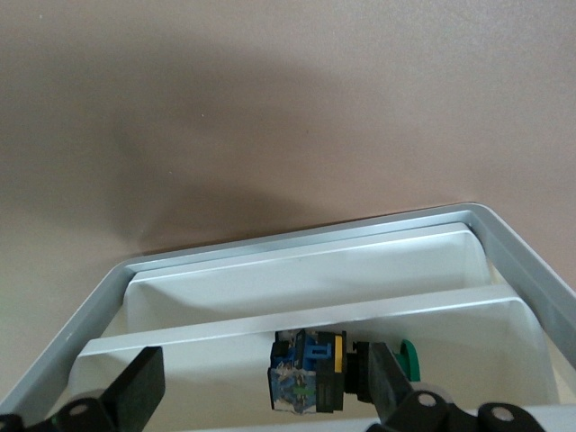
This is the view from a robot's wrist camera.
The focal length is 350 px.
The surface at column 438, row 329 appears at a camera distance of 184 mm.
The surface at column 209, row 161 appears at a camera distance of 242 mm.
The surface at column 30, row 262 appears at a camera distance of 302 mm.
